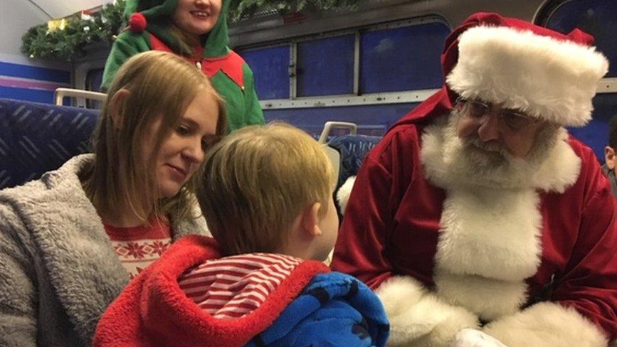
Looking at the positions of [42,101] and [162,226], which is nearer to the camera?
[162,226]

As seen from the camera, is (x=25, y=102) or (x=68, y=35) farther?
(x=68, y=35)

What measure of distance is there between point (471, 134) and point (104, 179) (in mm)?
921

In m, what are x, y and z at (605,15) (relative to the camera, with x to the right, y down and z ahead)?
(1.58, -0.84, 2.93)

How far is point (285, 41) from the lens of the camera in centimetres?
460

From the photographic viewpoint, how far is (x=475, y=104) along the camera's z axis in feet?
4.75

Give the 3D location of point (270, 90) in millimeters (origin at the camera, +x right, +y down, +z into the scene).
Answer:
(-344, -741, 4899)

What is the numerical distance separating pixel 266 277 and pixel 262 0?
3485 millimetres

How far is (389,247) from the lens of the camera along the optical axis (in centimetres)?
156

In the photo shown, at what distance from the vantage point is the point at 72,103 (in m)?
6.26

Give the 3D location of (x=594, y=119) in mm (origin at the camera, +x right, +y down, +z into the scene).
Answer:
(1533, -288, 2946)

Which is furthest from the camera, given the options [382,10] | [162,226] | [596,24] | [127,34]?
[382,10]

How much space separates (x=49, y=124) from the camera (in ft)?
4.57

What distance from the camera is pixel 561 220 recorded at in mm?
1472

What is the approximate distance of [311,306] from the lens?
2.74ft

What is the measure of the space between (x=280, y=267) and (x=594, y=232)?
3.33 ft

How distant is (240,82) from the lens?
83.7 inches

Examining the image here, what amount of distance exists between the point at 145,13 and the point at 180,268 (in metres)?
1.42

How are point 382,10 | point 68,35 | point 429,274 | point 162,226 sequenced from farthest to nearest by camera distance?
point 68,35, point 382,10, point 429,274, point 162,226

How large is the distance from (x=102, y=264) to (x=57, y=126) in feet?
1.81

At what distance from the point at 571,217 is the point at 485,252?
288 mm

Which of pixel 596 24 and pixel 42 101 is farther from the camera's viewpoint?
pixel 42 101

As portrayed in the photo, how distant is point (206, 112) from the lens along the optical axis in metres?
1.22
